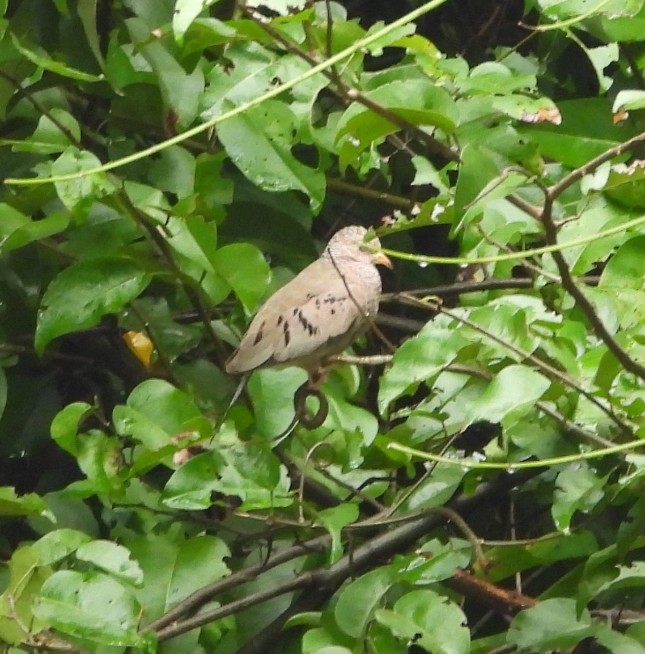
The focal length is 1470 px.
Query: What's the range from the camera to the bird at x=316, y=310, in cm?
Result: 107.2
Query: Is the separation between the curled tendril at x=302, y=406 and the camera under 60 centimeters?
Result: nope
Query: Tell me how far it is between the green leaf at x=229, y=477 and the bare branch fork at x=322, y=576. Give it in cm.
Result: 12.8
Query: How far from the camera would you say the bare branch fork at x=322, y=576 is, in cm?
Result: 106.9
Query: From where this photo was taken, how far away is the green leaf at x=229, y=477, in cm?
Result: 99.1
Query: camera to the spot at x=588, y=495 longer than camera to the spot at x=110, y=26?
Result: nope
